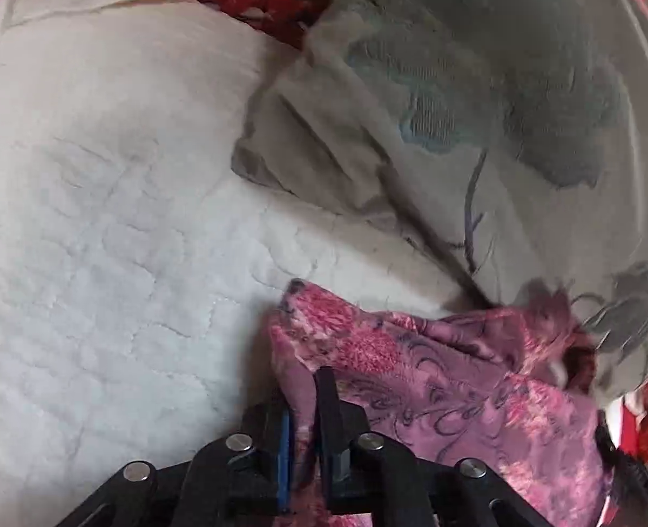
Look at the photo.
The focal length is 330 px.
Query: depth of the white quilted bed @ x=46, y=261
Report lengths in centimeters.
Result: 8.9 cm
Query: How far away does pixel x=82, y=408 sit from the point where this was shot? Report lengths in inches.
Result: 3.1 in
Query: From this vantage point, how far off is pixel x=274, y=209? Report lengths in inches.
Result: 5.7 in
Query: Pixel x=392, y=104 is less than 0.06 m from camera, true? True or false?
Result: false
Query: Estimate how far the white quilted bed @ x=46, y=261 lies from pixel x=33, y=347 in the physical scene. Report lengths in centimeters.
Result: 3.2 cm
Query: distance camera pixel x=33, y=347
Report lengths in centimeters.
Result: 7.7 cm
